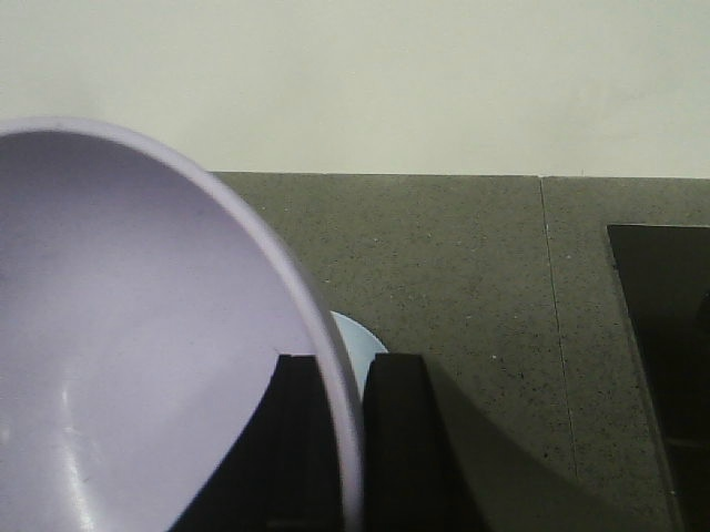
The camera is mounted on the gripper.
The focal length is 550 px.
Question: So how far away from us is pixel 71,400 in this picture?
Answer: 16.1 centimeters

Question: So how far away from us is pixel 681,108 in this picture?
Answer: 59.2 centimeters

Question: So how far away from us is pixel 11,370 in this picture?
Answer: 15.5 centimeters

Question: So how far away from us is pixel 528,253 in this picture?
Answer: 55.8 centimeters

Question: So how far away from us is pixel 465,61 in this picture?
Answer: 60.6 centimeters

